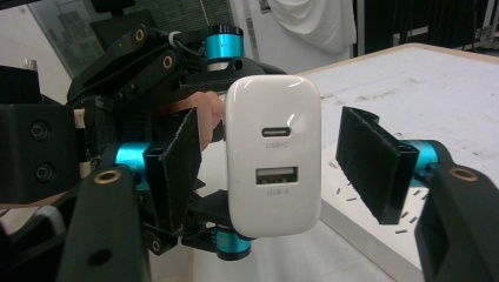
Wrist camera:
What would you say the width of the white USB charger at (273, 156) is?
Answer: 2.9 centimeters
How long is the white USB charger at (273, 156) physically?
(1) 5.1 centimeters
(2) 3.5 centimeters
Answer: (1) 5.1 centimeters
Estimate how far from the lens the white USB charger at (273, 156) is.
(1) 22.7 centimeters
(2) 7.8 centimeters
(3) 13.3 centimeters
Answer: (2) 7.8 centimeters
